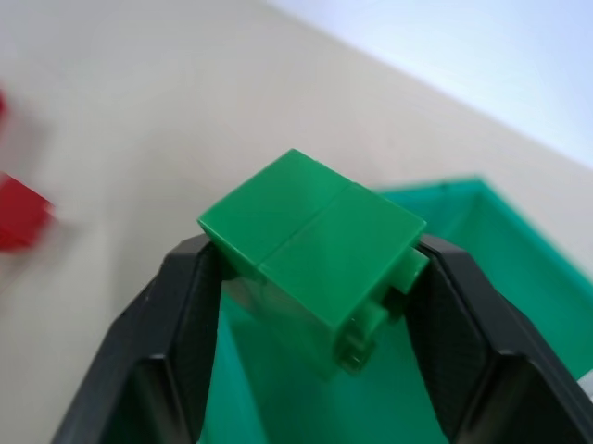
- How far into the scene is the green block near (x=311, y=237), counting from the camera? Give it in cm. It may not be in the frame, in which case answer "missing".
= 8.1
